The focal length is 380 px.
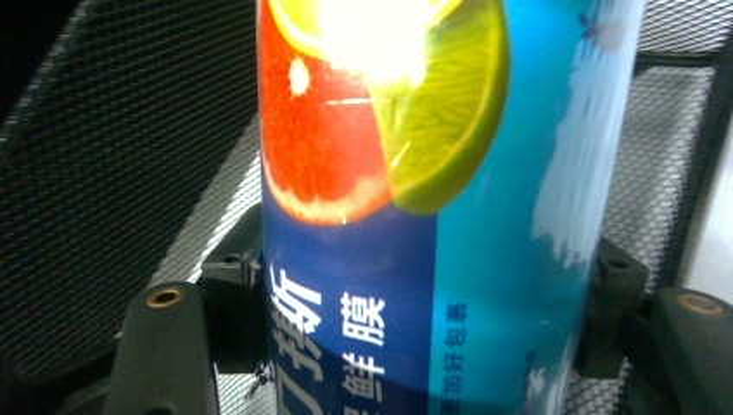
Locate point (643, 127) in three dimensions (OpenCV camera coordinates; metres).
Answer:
(0.128, -0.037, 0.172)

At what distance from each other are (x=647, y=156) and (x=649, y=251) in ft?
0.145

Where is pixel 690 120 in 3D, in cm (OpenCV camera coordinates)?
(14.4, -3.9, 16.6)

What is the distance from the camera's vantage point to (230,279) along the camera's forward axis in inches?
2.74

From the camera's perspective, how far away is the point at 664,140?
167 millimetres

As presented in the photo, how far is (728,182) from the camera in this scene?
15.1cm

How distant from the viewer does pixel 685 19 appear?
0.182 m

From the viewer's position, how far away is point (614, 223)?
16.3cm

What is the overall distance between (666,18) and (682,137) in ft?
0.207

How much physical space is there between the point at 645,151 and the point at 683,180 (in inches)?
0.76

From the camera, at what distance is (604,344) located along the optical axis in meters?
0.074

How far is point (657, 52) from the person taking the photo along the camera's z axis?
17.9 cm

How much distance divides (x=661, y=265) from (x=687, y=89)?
86 mm

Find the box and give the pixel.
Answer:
(433, 215)

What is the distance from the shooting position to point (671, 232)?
0.152 m
